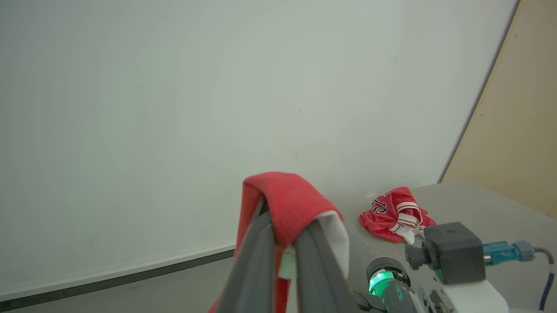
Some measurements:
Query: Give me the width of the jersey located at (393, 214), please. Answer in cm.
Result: around 13.3 cm
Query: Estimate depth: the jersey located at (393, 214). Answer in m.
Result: around 0.553 m
